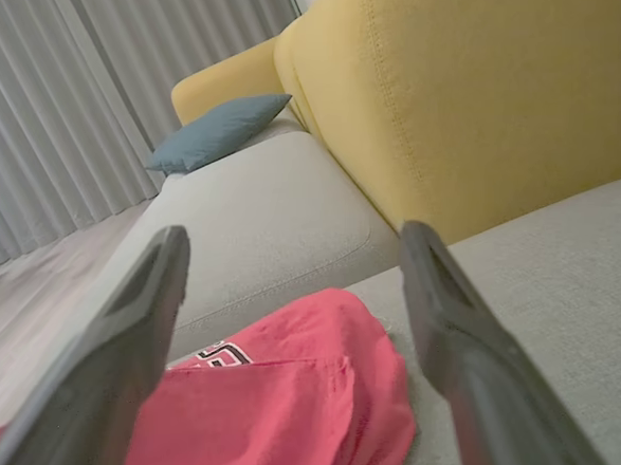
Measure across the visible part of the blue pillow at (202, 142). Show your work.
Actual size ≈ 51.7 cm
Endpoints: (158, 170), (281, 94)
Size in the image = √((281 − 158)² + (170 − 94)²) = 145 px
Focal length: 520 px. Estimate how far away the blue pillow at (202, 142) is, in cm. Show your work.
Depth = focal length × actual size ÷ size in the image = 520 × 51.7 ÷ 145 = 185.4 cm
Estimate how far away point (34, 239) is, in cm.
393.8
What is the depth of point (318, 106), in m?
1.234
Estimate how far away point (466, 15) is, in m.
0.535
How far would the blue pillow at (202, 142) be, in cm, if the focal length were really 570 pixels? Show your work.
Depth = focal length × actual size ÷ size in the image = 570 × 51.7 ÷ 145 = 203.2 cm
